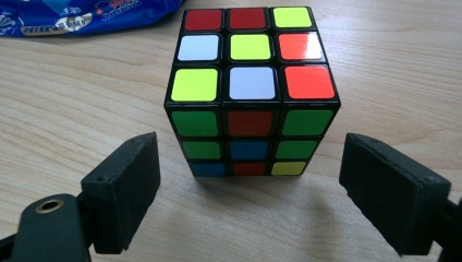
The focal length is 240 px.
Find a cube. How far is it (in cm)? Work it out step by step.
Position in the image: (251, 93)
Edge pixels: (165, 93), (335, 90)
Span in pixels = sqrt((335 - 165)**2 + (93 - 90)**2) = 170 px
True span ~ 5.4 cm
Depth = focal length * true span / span in pixels = 240 * 5.4 / 170 = 7.6 cm
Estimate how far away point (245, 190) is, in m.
0.117
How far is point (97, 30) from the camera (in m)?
0.186
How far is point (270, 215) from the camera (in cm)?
11.0
